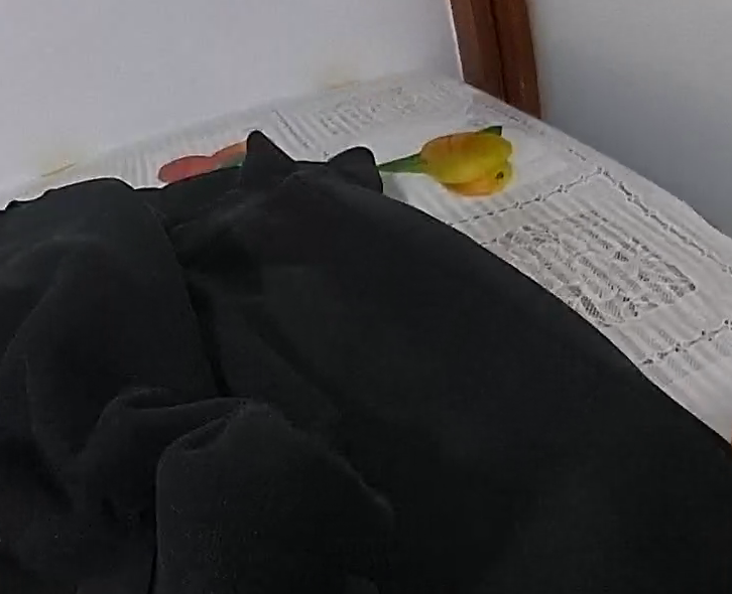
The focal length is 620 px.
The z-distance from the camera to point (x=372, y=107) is 468 millimetres.
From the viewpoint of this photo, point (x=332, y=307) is 200 millimetres away.
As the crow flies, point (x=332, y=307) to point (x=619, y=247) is 146 millimetres.
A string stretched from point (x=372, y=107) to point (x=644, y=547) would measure 399 millimetres.
